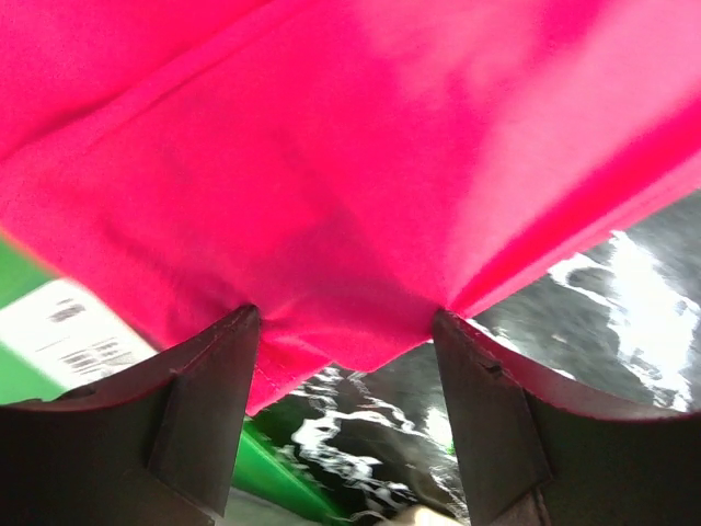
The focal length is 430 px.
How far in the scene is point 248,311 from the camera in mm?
139

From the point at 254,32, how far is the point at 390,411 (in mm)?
147

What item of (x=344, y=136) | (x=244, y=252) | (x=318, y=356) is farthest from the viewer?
(x=318, y=356)

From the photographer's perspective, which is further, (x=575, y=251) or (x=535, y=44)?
(x=575, y=251)

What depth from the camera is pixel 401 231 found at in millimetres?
129

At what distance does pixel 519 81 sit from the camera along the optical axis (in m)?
0.106

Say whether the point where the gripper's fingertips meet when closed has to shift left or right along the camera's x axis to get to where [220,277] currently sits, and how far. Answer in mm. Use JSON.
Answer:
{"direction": "left", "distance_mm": 41}

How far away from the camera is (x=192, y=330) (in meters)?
0.145

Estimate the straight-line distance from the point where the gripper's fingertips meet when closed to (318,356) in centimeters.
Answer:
1.9

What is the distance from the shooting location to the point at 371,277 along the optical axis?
13.8 cm

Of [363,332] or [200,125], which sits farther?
[363,332]

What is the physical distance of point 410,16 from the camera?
0.099 metres

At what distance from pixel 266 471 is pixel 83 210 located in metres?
0.128

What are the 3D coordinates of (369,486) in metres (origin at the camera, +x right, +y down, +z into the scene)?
(0.009, 0.110, 0.213)

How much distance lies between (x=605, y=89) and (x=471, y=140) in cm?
3.4

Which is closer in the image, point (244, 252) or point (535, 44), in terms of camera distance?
point (535, 44)

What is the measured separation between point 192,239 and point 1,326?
0.264 feet

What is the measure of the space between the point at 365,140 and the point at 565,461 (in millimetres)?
87

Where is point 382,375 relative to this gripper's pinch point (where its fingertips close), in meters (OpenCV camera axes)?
(0.014, 0.024, 0.020)

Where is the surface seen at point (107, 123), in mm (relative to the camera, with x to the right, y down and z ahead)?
(-66, -39, 114)

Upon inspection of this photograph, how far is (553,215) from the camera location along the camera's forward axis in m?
0.125

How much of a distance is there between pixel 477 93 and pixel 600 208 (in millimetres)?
50

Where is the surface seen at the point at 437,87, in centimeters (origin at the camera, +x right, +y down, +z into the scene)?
(2.2, -4.6, 10.8)

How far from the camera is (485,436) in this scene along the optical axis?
9.7cm

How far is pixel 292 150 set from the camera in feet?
0.386

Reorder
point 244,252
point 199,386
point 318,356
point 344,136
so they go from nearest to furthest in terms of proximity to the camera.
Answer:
point 199,386
point 344,136
point 244,252
point 318,356

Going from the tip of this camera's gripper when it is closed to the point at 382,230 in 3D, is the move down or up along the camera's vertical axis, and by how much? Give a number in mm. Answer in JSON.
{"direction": "up", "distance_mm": 30}
